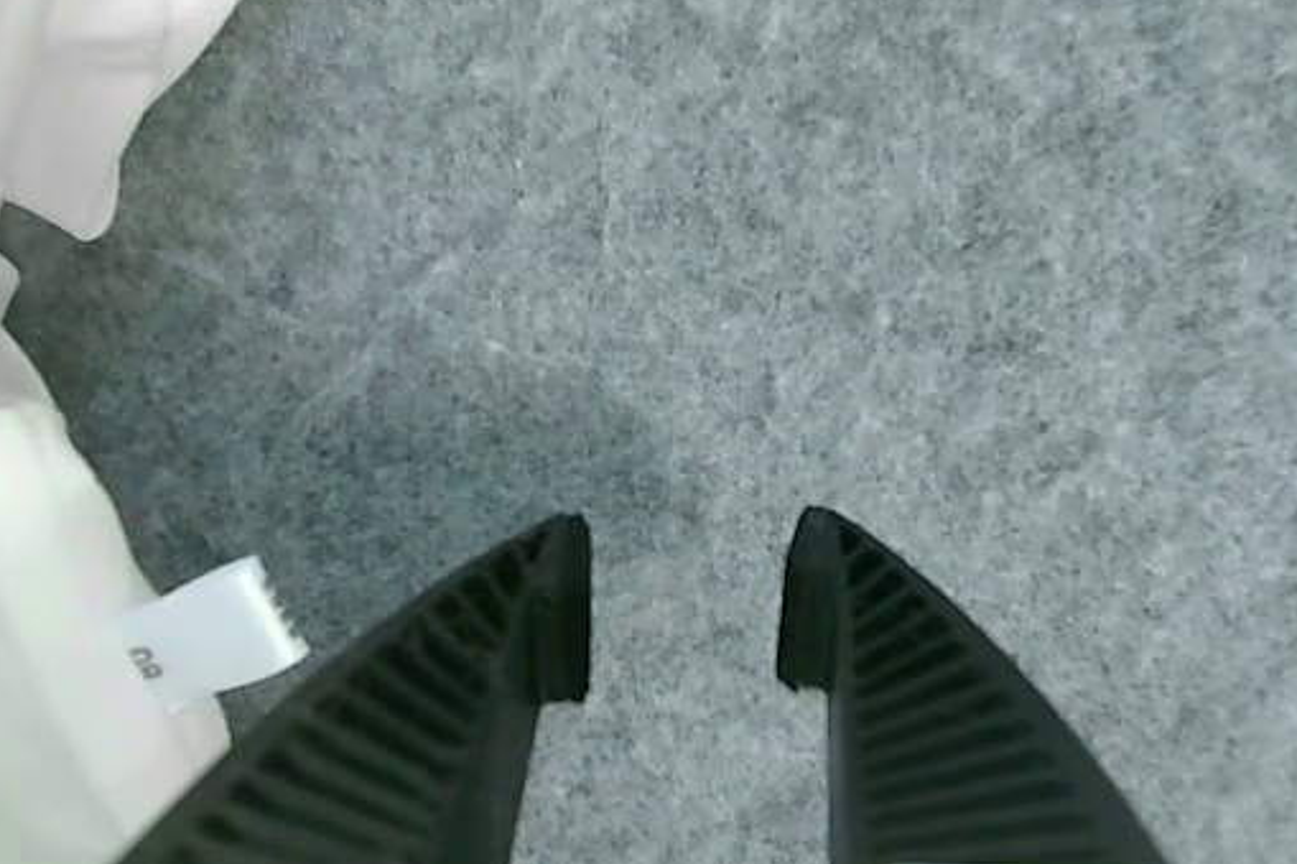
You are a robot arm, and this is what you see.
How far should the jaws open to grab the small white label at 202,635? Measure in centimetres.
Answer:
1.7 centimetres
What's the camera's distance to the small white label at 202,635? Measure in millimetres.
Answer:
130 millimetres
